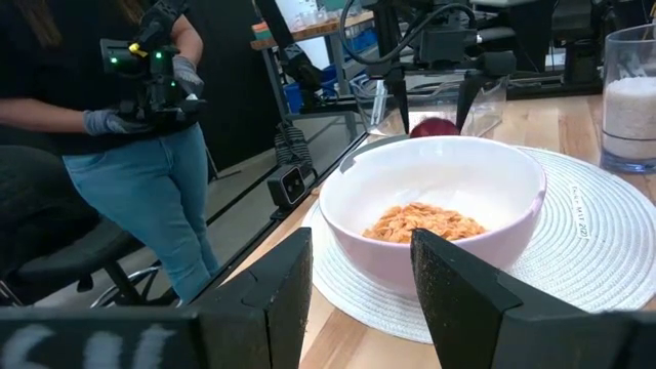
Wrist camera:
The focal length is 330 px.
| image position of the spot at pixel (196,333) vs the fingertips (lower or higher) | lower |
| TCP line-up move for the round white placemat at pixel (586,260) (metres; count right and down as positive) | +0.208, +0.104 |
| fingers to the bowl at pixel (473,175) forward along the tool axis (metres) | 0.220 |
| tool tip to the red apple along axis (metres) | 0.367 |
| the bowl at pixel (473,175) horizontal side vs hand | right |
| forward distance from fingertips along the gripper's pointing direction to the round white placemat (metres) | 0.150 |
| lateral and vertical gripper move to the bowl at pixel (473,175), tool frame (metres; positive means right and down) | +0.127, +0.050 |
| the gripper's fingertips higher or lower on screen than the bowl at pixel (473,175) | lower |
